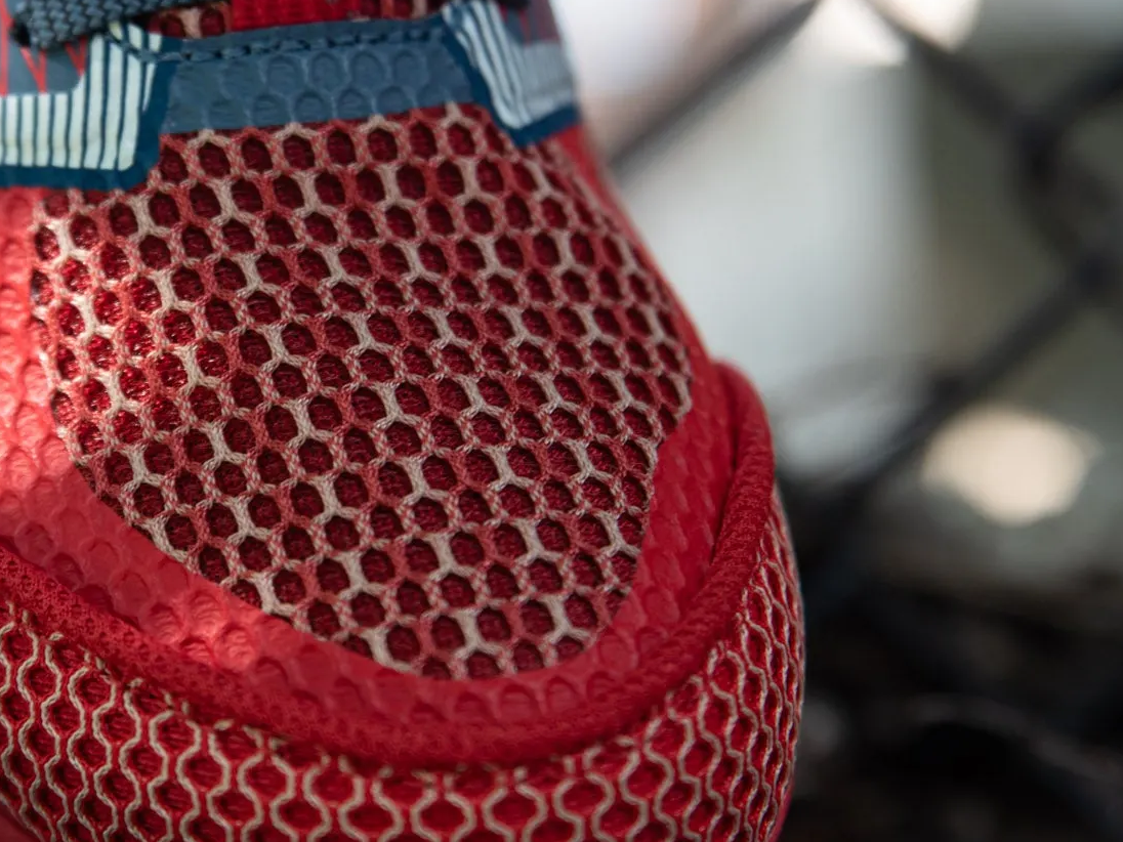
Depth estimate for the perforated mesh panel at (372, 384), please.
Options: 14.3 centimeters | 23.9 centimeters
23.9 centimeters
Guess how far the spot at pixel (661, 751) is from the lens.
Options: 2.6 centimeters | 22.6 centimeters | 5.4 centimeters | 11.0 centimeters
22.6 centimeters
Checking: how far is the spot at pixel (517, 680) from my camera right now?
Options: 108.4 centimeters | 38.1 centimeters | 64.2 centimeters | 22.6 centimeters
22.6 centimeters
